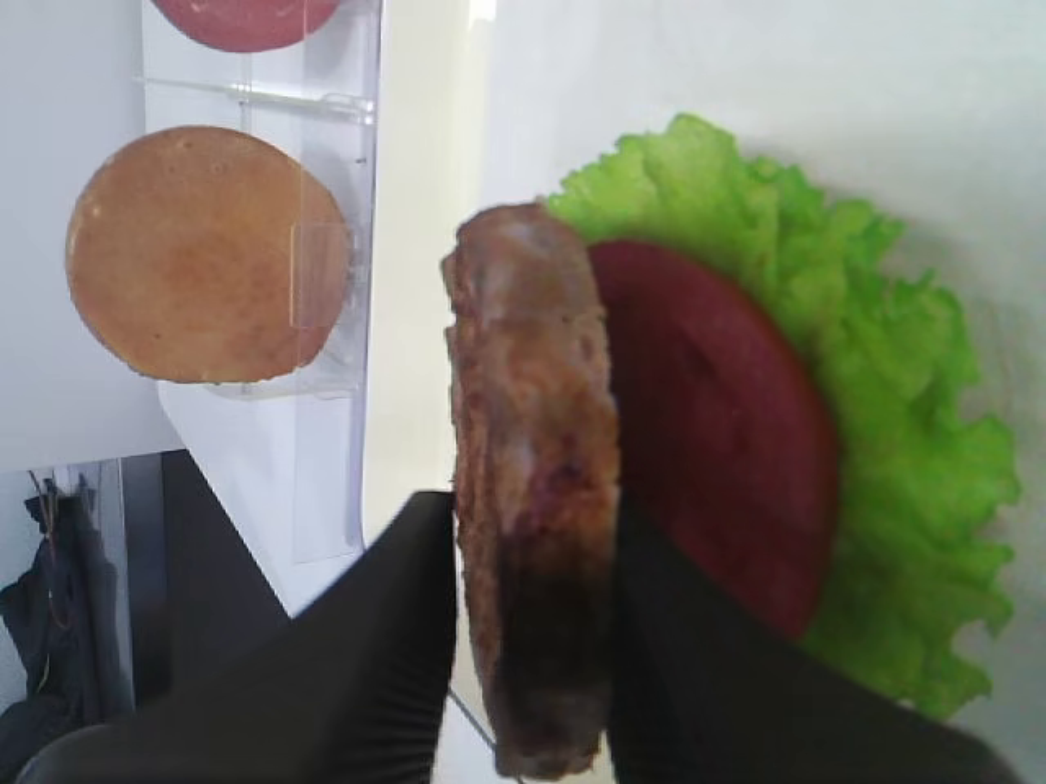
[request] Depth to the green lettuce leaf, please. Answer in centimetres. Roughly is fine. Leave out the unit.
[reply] 11
